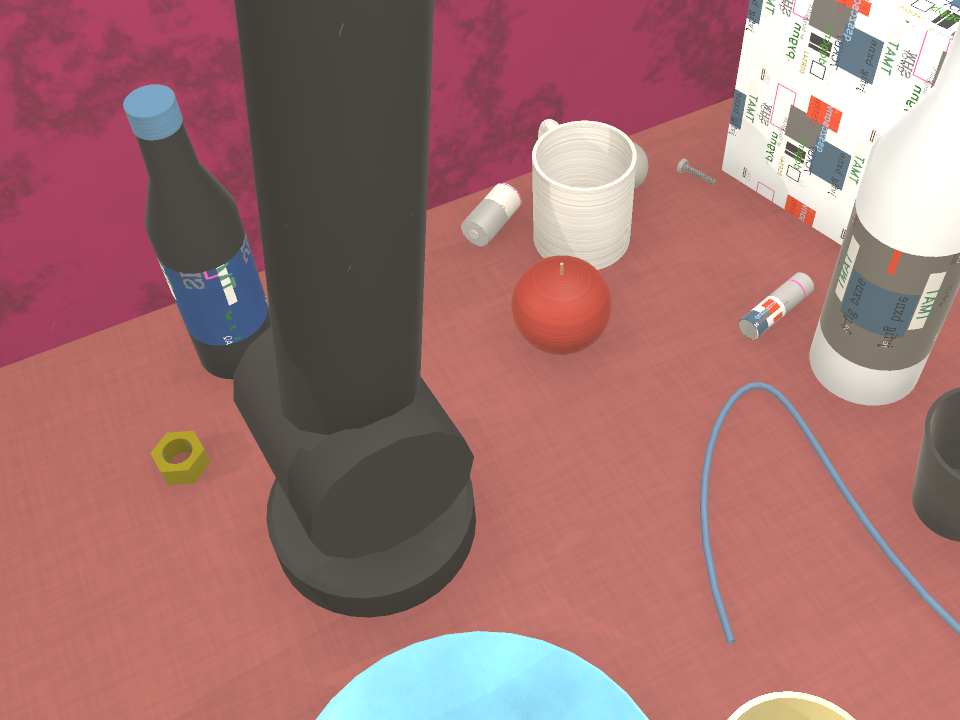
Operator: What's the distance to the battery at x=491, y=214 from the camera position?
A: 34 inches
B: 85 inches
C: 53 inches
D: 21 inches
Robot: A: 34 inches
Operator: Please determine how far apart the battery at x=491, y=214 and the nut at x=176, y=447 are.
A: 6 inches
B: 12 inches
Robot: B: 12 inches
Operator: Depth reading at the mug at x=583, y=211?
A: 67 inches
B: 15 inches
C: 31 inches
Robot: C: 31 inches
